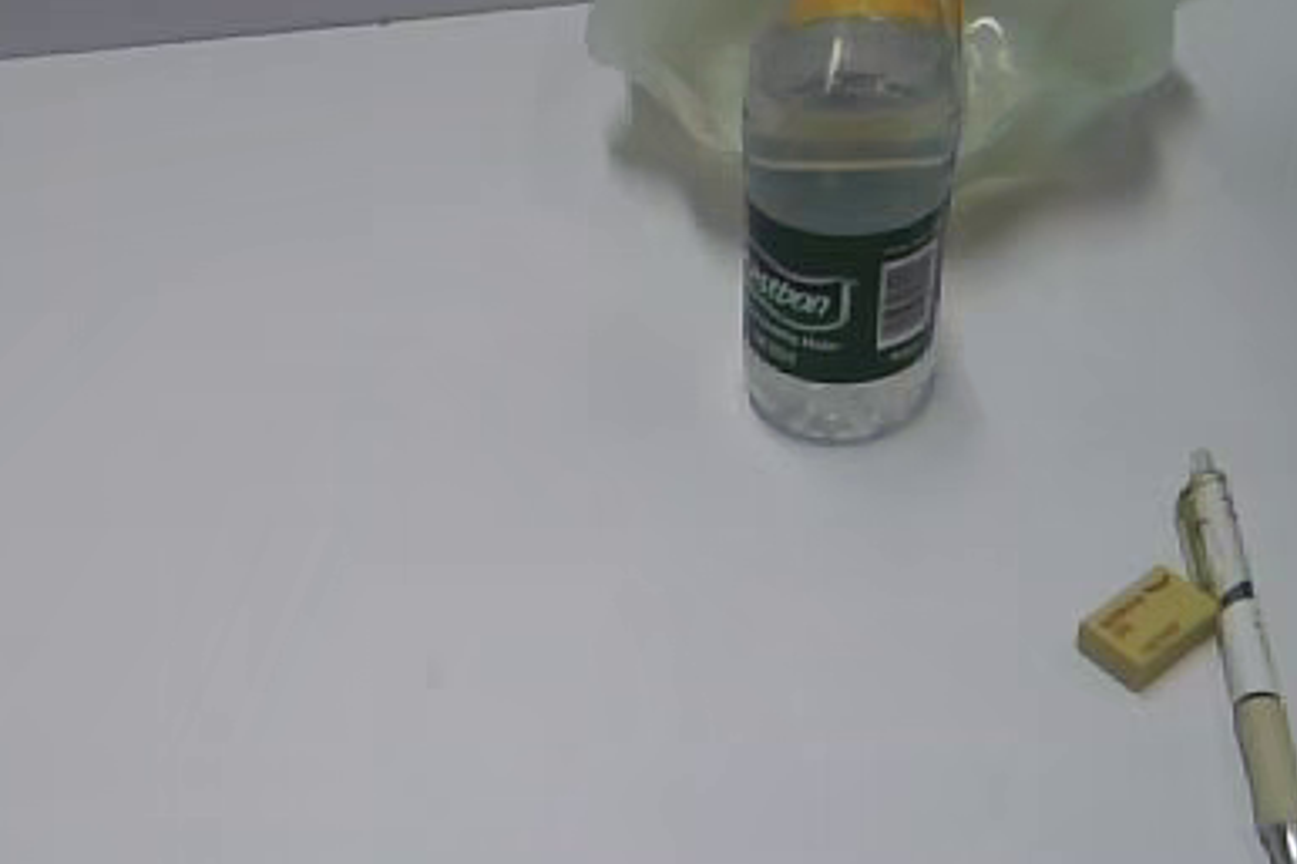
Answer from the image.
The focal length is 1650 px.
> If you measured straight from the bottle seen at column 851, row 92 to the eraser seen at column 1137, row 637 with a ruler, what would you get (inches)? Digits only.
6
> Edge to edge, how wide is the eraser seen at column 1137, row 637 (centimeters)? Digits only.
2
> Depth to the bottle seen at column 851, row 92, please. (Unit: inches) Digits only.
17
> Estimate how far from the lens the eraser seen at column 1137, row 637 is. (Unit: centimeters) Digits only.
43
